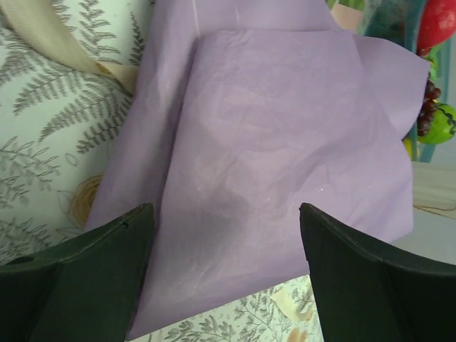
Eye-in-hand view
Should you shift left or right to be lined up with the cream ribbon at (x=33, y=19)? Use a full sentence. Measured against the claw, the cream ribbon at (x=33, y=19) lies left.
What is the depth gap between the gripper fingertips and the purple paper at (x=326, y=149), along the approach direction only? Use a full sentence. Only counting the approach direction, the purple paper at (x=326, y=149) is forward of the fingertip plane by 2.6 inches.
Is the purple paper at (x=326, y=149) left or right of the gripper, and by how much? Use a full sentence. The left/right gap between the gripper fingers and the purple paper at (x=326, y=149) measures 2.9 inches right.
